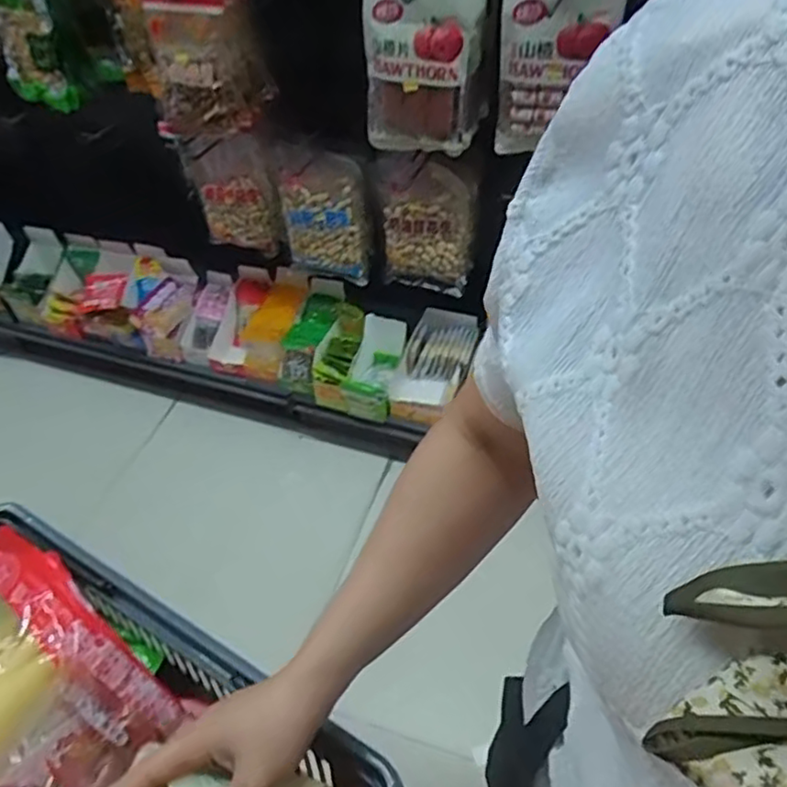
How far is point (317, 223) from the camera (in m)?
1.196
